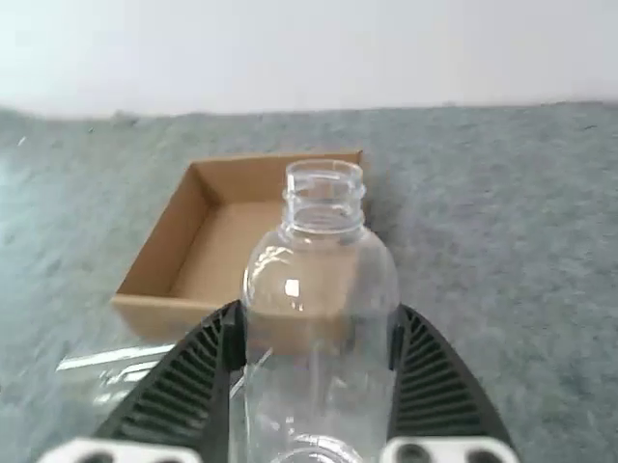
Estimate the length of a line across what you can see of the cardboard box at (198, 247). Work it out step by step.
Real span ≈ 17.9 cm
Edges: (129, 324), (283, 154)
Span in pixels = sqrt((283 - 129)^2 + (324 - 154)^2) = 229 px
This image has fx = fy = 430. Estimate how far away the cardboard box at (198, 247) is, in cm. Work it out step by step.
Depth = focal length * real span / span in pixels = 430 * 17.9 / 229 = 33.6 cm
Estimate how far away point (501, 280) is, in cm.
30.0
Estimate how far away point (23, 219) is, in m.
0.467
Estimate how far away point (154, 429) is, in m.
0.081
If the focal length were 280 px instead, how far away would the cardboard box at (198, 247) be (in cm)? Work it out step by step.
Depth = focal length * real span / span in pixels = 280 * 17.9 / 229 = 21.9 cm
